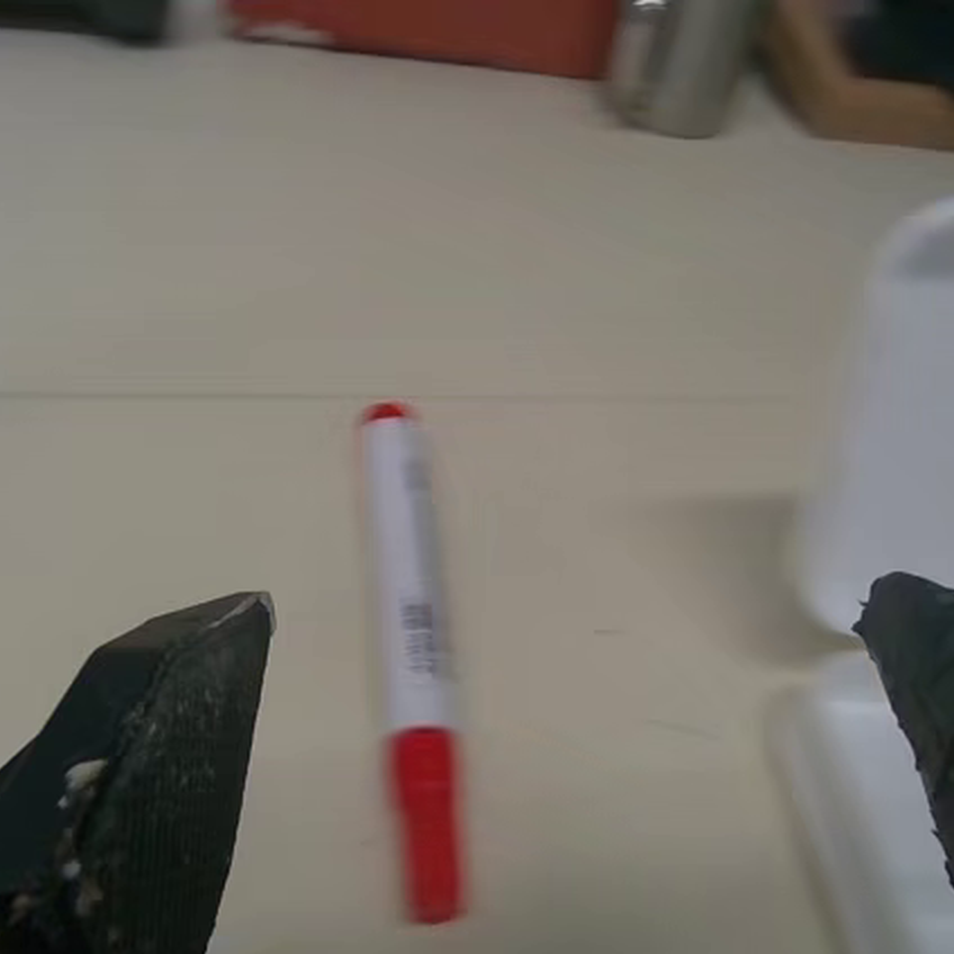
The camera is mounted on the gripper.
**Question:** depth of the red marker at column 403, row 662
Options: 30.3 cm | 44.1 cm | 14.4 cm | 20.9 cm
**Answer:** 20.9 cm

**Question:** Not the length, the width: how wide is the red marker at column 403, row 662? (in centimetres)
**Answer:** 1.6 cm

